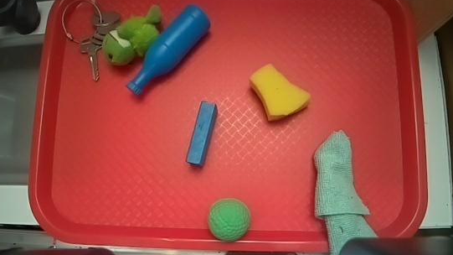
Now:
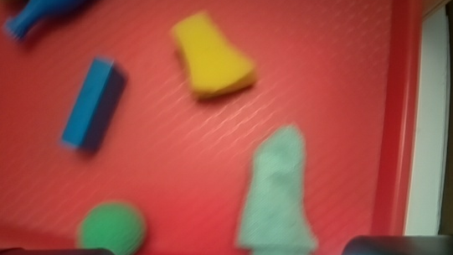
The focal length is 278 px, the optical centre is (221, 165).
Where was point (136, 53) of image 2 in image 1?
[221, 95]
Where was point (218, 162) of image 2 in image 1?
[289, 163]
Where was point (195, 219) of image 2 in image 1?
[280, 205]
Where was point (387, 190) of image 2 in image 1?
[411, 167]
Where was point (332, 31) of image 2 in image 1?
[355, 62]
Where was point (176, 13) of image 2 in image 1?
[244, 63]
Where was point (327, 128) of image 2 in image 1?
[362, 130]
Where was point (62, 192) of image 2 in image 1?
[182, 198]
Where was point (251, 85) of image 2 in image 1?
[305, 107]
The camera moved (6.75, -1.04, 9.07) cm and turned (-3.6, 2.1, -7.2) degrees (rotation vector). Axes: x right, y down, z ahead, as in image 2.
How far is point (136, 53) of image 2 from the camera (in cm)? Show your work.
Match in image 1: (221, 95)
Lens distortion: small
Corrected for the turn = (221, 95) rotated by (3.6, -2.1, 7.2) degrees = (221, 76)
Parallax in x = 221 - 136 = 85 px
Pixels from centre = 221 - 221 = 0 px
Depth = (focal length · move right - pixels from centre · move ahead) / parallax = (278 · 6.75 - 0 · 9.07) / 85 = (1876.5 - 0) / 85 = 1876.5 / 85 = 22.1 cm
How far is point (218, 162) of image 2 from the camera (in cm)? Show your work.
Match in image 1: (289, 163)
Lens distortion: small
Corrected for the turn = (289, 163) rotated by (3.6, -2.1, 7.2) degrees = (279, 153)
Parallax in x = 279 - 218 = 61 px
Pixels from centre = 279 - 221 = 58 px
Depth = (focal length · move right - pixels from centre · move ahead) / parallax = (278 · 6.75 - 58 · 9.07) / 61 = (1876.5 - 526.06) / 61 = 1350.44 / 61 = 22.1 cm
